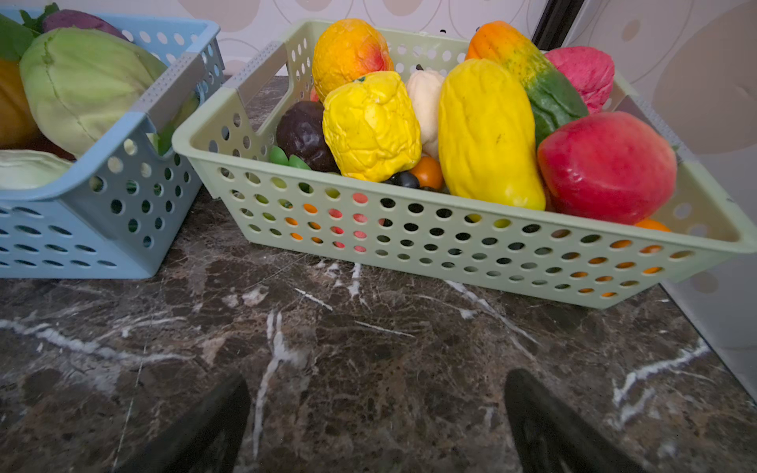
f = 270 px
Does the end effector have to travel left to line up with the green cabbage at (88,73)?
(A) Yes
(B) No
A
How far off are the gripper fingertips from the orange round vegetable at (427,170)?
(A) 4.1 inches
(B) 6.4 inches
(C) 10.0 inches
(D) 2.6 inches
B
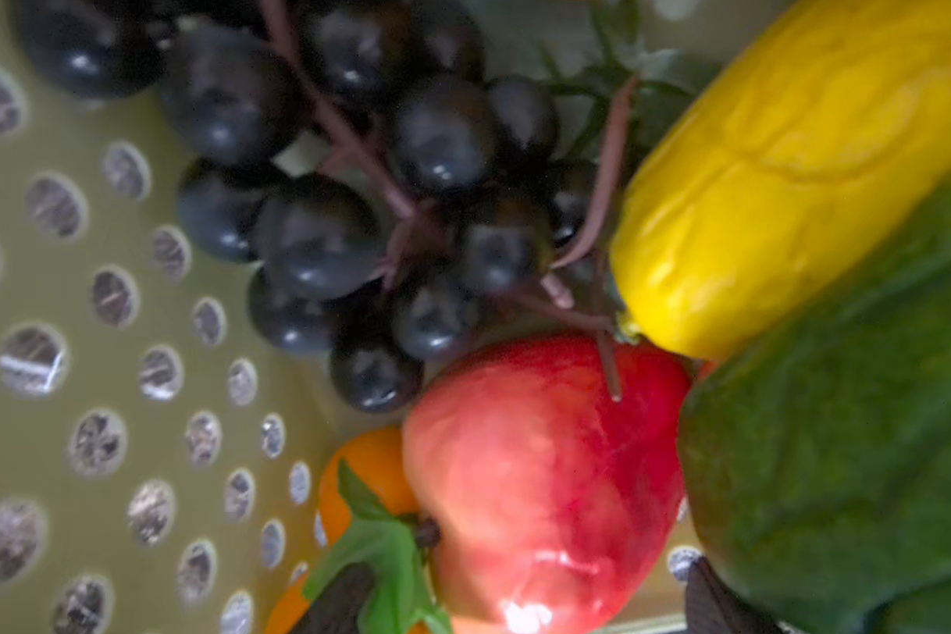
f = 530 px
Does the end effector have to travel left to line up with the long yellow fruit at (897,66)?
(A) Yes
(B) No
B
